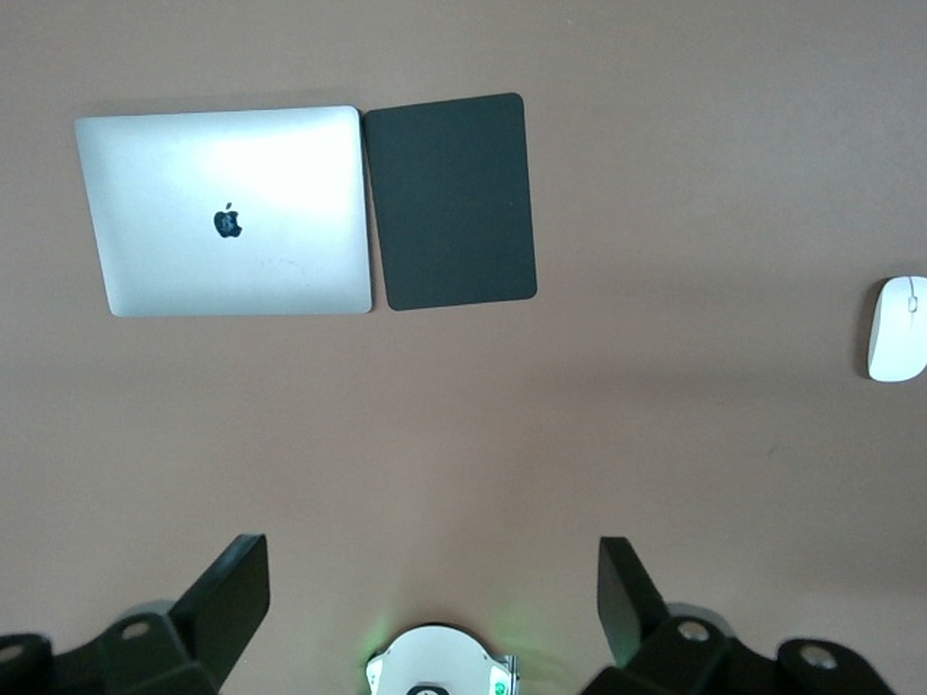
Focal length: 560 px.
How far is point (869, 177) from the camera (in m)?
0.558
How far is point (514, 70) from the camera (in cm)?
55.1
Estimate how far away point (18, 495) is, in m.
0.710
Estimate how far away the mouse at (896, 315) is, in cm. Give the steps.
Actual span ≈ 11.2 cm
Edge pixels: (896, 277), (896, 381)
Span in pixels = 381 - 277 = 104 px
Depth = focal length * actual span / span in pixels = 560 * 11.2 / 104 = 60.3 cm
